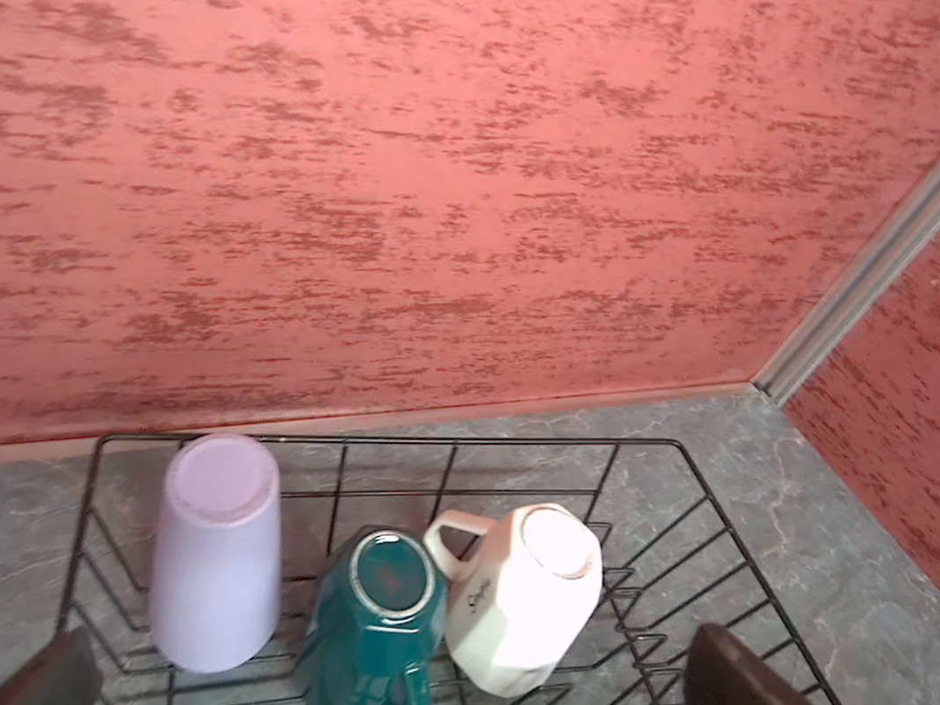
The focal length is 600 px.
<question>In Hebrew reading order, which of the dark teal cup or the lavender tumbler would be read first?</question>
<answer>the dark teal cup</answer>
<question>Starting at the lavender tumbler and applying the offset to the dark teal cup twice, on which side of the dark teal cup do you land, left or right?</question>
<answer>right</answer>
